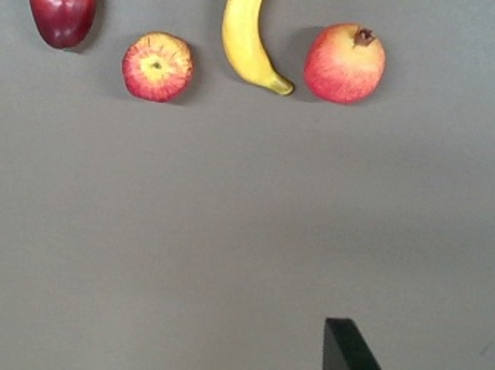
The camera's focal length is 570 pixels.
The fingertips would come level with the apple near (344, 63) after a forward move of 15 inches.
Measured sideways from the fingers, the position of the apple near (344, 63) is 6 inches right.
